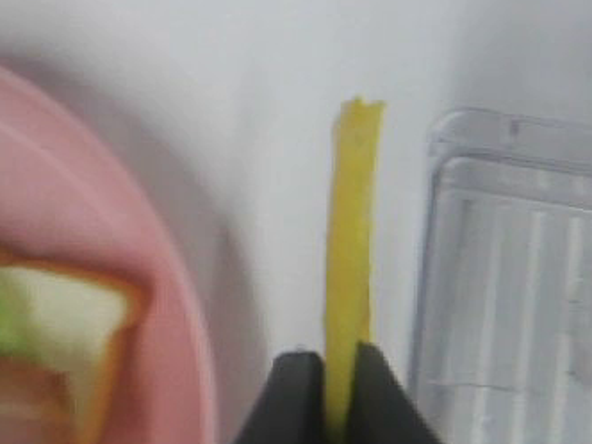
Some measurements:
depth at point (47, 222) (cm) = 26.9
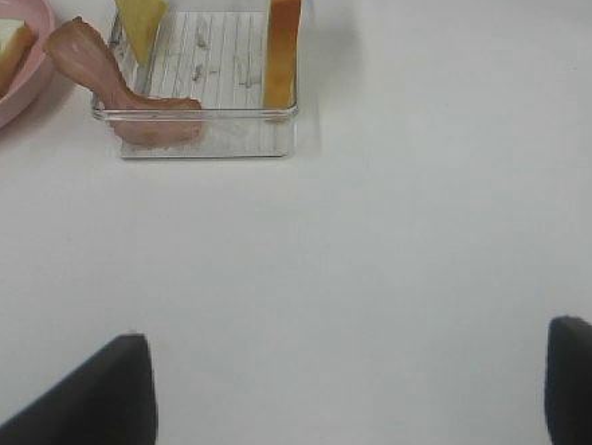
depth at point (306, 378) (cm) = 36.8
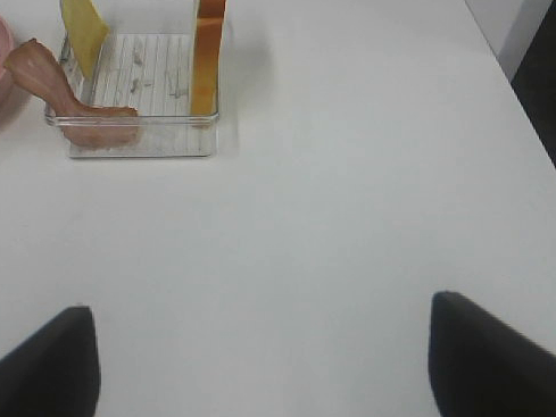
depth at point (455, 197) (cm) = 45.6
